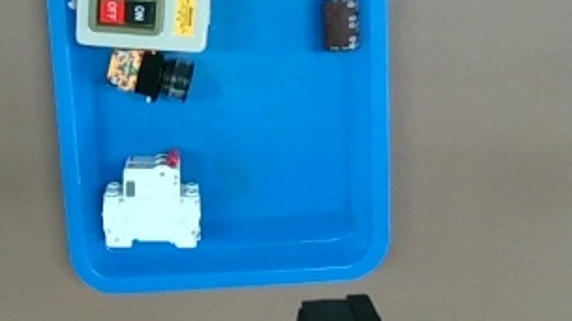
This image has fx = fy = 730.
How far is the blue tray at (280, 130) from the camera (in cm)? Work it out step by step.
True size ≈ 26.4 cm
Edges: (54, 91), (387, 72)
Apparent size = √((387 - 54)² + (91 - 72)²) = 334 px
Depth = focal length × true size / apparent size = 730 × 26.4 / 334 = 57.7 cm
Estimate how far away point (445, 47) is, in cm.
60.2
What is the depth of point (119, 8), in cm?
53.9
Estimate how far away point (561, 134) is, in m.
0.615
